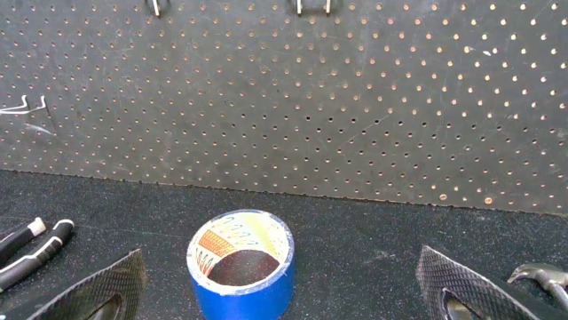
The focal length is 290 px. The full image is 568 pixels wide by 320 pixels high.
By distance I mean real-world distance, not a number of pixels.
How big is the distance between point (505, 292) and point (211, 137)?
335 millimetres

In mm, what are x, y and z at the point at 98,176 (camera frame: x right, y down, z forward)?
(-266, 20, 419)

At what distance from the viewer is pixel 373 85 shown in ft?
1.006

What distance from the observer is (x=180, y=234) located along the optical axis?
0.322 meters

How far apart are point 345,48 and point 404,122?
0.336 feet

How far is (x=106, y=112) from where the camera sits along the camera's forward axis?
373 millimetres

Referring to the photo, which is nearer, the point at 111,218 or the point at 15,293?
the point at 15,293

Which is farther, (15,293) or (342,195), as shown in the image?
(342,195)

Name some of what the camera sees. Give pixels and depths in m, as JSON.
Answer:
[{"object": "tape roll", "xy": [241, 266], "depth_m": 0.286}]

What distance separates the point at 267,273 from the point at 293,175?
0.131 metres

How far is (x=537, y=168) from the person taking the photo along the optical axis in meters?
0.317

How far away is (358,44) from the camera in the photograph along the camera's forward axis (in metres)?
0.292

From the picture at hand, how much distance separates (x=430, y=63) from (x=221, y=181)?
28.1 centimetres

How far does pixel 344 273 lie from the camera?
0.276 metres

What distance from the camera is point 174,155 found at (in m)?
0.384

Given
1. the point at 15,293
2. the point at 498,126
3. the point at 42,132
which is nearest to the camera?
the point at 15,293

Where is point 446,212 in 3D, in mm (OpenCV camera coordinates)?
(197, 59, 347)

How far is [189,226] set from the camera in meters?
0.333
